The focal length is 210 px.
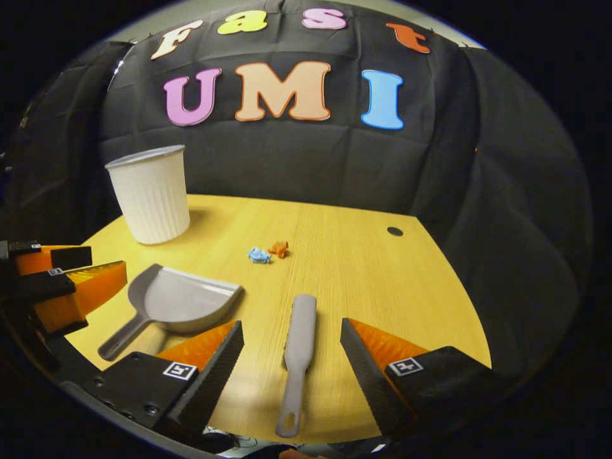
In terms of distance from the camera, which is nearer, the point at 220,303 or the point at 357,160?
the point at 220,303

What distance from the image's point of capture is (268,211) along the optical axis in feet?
2.294

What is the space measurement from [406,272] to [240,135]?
30.67 inches

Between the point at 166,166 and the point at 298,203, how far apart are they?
1.627ft

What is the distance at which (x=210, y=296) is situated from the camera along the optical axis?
338 millimetres

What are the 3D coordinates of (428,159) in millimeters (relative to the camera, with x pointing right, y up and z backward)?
(504, 324, -680)

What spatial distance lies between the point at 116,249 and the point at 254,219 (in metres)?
0.483

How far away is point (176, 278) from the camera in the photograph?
365mm

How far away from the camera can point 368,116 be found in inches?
24.87

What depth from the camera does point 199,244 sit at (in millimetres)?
500

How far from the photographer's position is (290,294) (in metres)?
0.371

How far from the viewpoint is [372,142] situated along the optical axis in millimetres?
684

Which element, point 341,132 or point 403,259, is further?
point 341,132

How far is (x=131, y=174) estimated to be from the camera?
0.350 metres

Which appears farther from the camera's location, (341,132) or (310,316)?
(341,132)

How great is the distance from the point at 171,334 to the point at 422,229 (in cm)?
77.0

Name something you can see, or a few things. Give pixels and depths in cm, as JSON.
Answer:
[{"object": "small broom", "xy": [299, 347], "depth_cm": 22.0}]

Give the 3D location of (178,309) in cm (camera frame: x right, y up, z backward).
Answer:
(-23.0, -16.6, -29.3)
